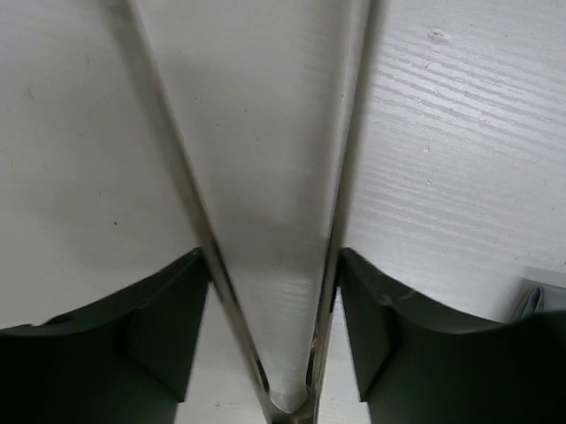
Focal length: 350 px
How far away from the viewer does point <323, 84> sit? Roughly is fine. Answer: 13 centimeters
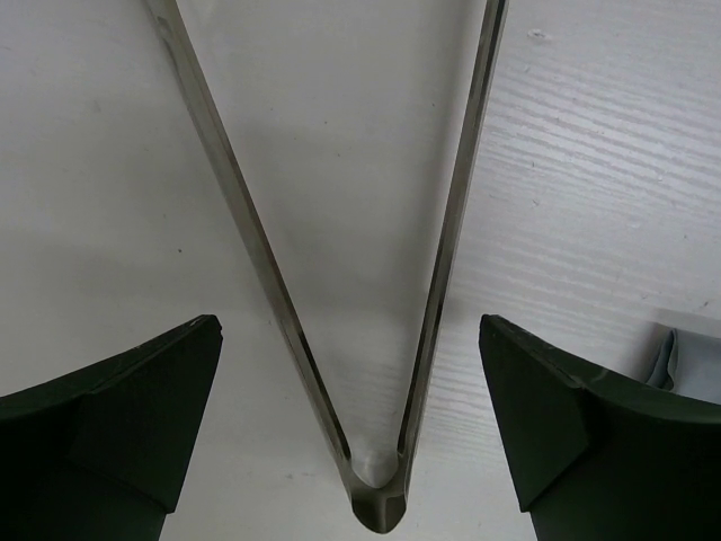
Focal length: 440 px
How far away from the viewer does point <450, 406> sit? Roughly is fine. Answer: 18 centimeters
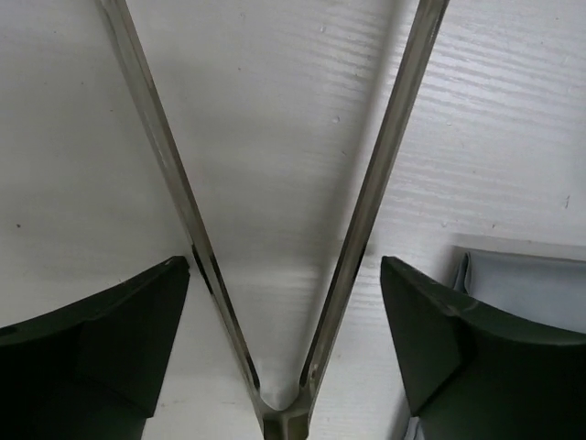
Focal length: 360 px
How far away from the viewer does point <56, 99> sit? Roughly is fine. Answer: 13 centimeters
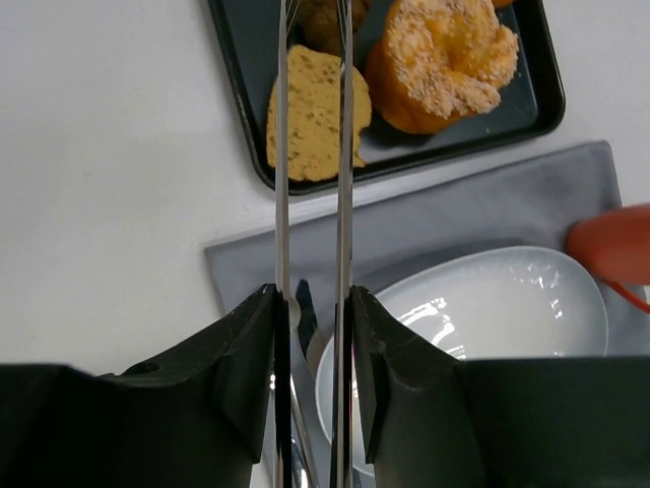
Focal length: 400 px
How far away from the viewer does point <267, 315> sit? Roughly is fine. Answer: 13 centimeters
